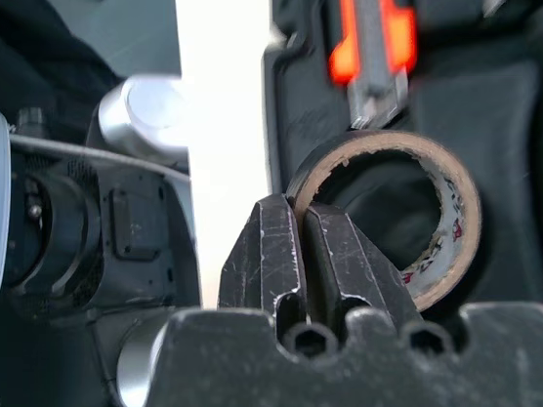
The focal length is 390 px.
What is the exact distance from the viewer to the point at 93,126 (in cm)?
37.8

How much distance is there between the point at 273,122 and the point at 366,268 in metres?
0.08

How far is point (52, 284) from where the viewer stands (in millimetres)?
260

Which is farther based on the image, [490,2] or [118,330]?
[118,330]

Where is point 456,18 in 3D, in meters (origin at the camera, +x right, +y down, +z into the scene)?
(0.062, -0.062, 0.127)

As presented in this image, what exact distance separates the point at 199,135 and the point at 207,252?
55mm

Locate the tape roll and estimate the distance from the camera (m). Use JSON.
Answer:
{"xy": [399, 211], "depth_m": 0.115}

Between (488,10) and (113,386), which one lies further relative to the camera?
(113,386)

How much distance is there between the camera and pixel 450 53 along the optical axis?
0.431 ft

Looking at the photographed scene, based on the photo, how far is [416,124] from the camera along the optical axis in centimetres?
12.3

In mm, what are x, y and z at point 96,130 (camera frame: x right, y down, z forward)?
(-170, -72, 372)

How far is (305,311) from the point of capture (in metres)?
0.06

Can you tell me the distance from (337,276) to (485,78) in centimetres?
9.0

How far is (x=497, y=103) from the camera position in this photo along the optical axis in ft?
0.37

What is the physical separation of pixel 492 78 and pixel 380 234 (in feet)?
0.19

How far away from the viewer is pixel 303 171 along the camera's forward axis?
102 millimetres

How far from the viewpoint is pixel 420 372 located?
4.6 centimetres

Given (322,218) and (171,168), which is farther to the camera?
(171,168)
